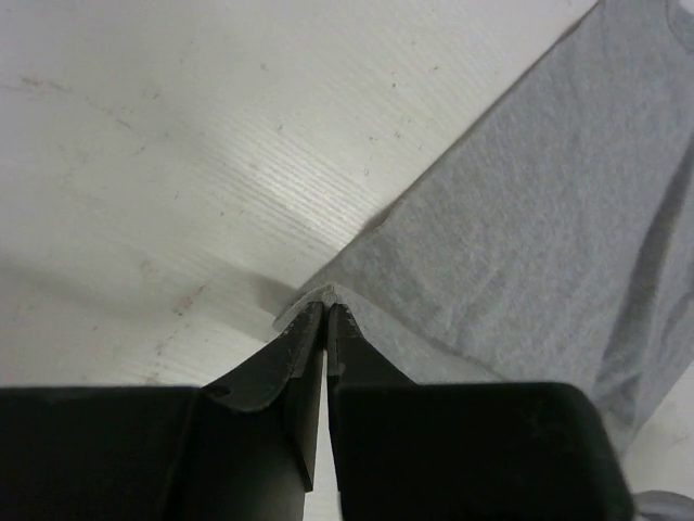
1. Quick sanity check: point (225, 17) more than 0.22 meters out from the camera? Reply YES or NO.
NO
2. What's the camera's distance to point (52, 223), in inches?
6.0
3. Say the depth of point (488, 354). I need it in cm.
27.6
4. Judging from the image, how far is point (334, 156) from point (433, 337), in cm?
12.0
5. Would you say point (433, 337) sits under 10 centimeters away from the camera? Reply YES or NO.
NO
